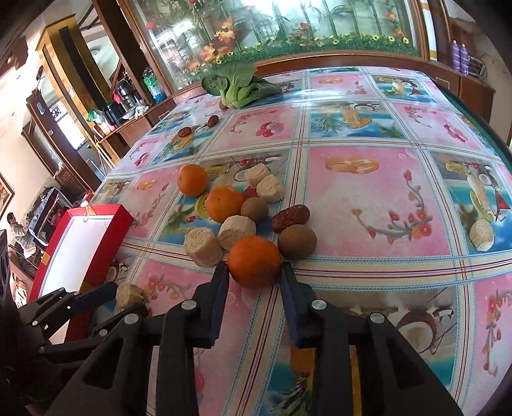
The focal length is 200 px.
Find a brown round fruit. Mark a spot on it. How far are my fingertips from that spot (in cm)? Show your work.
Where the fingertips would meet: at (255, 270), depth: about 12.9 cm
Brown round fruit: at (297, 239), depth: about 12.3 cm
Ahead = object depth - fingertip depth = 12.3 - 12.9 = -0.6 cm
Right of the fingertips: about 2.7 cm
Down from the fingertips: about -2.2 cm
Straight-line distance = sqrt(ahead^2 + right^2 + down^2) = sqrt((-0.6)^2 + 2.7^2 + (-2.2)^2) = 3.5 cm
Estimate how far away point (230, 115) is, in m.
0.351
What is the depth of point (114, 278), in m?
0.178
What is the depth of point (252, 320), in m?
0.116
